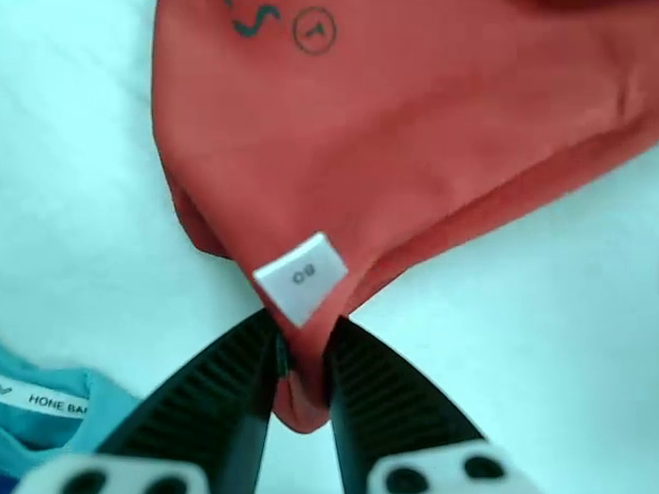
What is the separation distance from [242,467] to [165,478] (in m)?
0.021

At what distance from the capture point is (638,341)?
0.175 meters

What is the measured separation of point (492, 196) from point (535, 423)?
0.324 ft

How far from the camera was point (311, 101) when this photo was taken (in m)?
0.144

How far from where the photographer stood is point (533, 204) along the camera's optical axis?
147mm

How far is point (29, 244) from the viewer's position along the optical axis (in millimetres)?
172

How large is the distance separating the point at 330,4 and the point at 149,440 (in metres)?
0.120

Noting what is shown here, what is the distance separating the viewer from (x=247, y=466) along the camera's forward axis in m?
0.094

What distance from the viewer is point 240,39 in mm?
140

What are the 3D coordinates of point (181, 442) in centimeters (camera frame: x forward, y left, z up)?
(8.3, 2.5, -3.3)

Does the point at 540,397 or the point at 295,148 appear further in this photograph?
the point at 540,397

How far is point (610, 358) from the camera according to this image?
0.177 metres

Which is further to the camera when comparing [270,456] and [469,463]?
[270,456]

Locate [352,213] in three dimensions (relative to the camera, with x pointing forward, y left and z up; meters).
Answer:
(0.139, -0.007, 0.010)

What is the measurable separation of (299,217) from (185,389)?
2.41 inches

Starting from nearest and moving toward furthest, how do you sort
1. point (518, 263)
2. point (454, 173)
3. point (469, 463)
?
point (469, 463) → point (454, 173) → point (518, 263)

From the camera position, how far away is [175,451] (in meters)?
0.081

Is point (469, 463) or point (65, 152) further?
point (65, 152)

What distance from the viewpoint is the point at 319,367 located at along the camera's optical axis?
4.78 inches

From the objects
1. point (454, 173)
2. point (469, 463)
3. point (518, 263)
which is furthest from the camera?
point (518, 263)

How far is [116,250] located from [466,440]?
136mm

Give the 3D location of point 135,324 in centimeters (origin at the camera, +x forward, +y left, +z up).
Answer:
(18.0, 7.2, -2.9)

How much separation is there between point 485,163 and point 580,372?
0.309 ft
